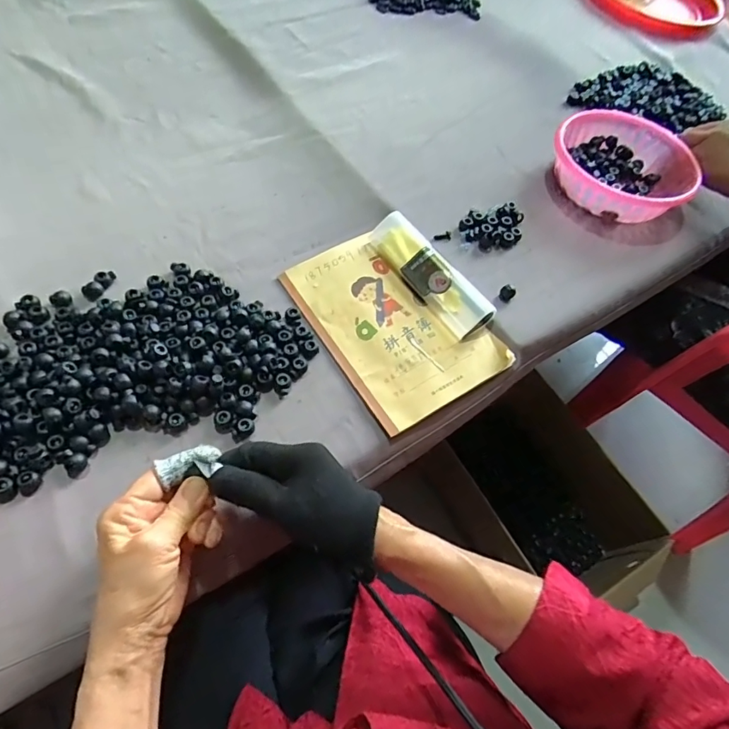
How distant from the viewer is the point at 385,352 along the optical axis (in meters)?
0.450

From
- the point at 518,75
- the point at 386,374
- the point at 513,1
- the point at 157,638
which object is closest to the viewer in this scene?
the point at 157,638

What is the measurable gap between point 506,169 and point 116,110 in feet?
1.658

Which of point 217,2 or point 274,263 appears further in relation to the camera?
point 217,2

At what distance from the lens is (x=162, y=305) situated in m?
0.445

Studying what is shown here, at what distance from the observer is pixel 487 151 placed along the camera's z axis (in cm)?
62.2

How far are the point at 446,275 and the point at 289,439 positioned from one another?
22.1cm

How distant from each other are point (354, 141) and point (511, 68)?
34.2cm

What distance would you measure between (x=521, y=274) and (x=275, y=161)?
0.323 m

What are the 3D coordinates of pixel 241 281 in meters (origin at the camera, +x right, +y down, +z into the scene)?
(-0.126, -0.085, 0.484)

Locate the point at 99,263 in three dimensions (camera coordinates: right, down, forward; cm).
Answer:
(-26.7, -10.2, 47.7)

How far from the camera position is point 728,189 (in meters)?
0.591

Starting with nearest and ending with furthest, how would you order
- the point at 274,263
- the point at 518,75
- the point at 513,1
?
the point at 274,263
the point at 518,75
the point at 513,1

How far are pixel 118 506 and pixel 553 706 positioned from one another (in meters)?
0.322

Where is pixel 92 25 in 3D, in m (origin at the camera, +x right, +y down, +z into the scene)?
(-0.405, -0.505, 0.703)

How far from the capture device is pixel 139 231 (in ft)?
1.657

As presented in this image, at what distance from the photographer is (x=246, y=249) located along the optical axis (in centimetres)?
51.2

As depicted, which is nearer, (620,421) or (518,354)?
(518,354)

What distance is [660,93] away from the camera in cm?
73.8

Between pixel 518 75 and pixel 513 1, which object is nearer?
pixel 518 75

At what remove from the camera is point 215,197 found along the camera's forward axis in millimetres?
546

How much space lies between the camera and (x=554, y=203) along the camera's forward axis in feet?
1.927

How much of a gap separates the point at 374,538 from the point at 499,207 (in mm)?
412
